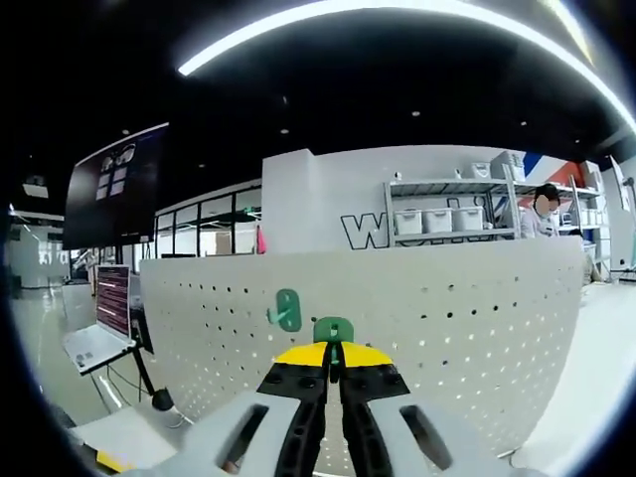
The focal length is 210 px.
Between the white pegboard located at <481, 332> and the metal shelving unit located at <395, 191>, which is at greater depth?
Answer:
The metal shelving unit
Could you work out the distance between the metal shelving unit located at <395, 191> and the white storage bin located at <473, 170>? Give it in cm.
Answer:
104.8 centimeters
